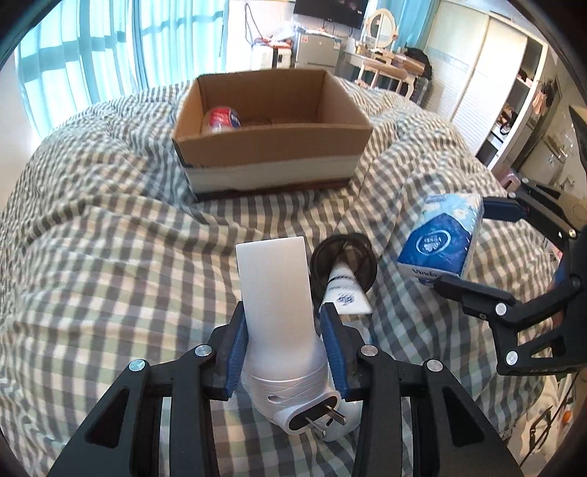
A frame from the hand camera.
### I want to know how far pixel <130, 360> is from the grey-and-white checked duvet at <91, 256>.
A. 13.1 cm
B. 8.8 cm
B.

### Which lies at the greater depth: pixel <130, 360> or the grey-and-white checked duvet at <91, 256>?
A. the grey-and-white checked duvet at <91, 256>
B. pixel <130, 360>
A.

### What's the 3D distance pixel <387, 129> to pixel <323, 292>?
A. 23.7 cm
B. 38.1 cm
B.

